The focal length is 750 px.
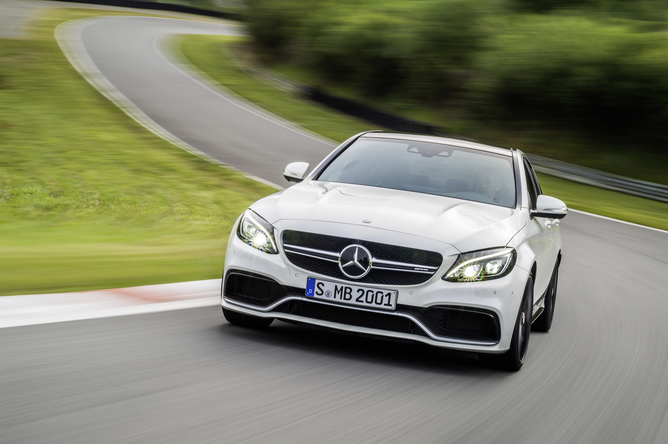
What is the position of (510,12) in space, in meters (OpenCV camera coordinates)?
(6.59, -7.84, 27.95)

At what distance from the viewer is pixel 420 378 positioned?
14.2ft

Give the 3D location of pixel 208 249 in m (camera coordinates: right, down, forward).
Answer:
(-1.40, 0.30, 8.37)

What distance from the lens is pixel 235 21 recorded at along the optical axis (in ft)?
149

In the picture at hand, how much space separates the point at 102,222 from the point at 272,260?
690 cm

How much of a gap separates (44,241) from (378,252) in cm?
554

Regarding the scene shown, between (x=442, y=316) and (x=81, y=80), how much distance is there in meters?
22.2

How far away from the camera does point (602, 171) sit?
21031mm

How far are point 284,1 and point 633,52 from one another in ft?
71.7

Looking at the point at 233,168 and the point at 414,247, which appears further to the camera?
the point at 233,168

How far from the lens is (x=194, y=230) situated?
1033 centimetres

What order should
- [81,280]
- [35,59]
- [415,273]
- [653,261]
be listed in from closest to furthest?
[415,273]
[81,280]
[653,261]
[35,59]

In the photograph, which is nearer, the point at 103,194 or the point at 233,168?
the point at 103,194

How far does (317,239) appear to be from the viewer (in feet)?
14.6

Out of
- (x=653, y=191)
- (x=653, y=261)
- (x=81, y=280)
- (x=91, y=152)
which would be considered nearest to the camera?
(x=81, y=280)

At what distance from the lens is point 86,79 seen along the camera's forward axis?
24.5 m

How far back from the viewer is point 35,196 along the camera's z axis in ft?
39.5

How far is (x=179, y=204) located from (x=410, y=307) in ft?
27.5

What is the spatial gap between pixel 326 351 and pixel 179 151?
1285 cm

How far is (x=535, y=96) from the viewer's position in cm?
2384

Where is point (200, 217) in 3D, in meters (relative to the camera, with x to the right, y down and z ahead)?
(-2.01, -0.06, 11.27)

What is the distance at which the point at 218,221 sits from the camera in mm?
11047

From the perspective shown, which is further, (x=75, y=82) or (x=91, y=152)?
(x=75, y=82)
